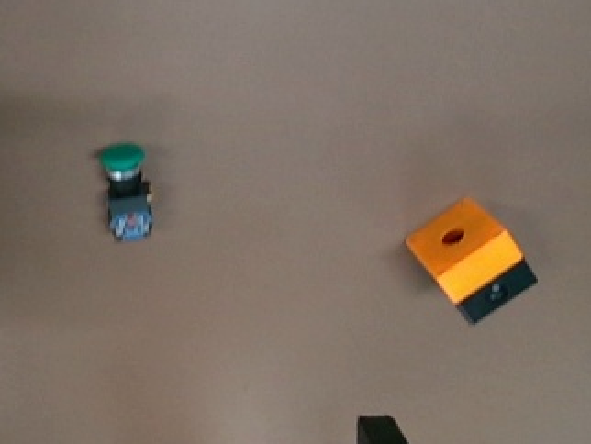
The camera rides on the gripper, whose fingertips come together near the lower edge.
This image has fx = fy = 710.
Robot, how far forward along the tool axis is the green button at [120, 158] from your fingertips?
roughly 43.5 centimetres

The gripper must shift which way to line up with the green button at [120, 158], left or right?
left

